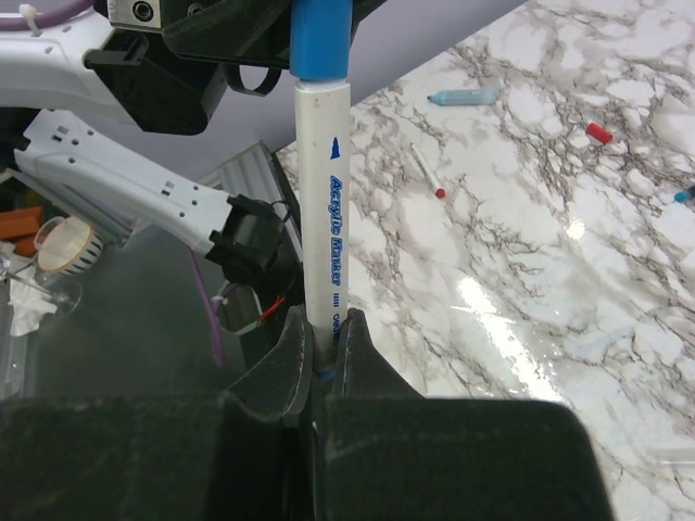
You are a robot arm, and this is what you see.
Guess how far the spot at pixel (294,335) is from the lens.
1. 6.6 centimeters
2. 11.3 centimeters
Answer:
2
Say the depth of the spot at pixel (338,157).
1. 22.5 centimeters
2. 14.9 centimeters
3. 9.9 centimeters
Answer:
3
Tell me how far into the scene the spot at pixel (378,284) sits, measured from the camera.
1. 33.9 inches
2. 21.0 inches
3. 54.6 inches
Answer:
2
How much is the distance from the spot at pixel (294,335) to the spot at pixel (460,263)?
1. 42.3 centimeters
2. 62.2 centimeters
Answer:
1
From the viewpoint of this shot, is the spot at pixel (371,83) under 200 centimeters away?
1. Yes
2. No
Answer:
1
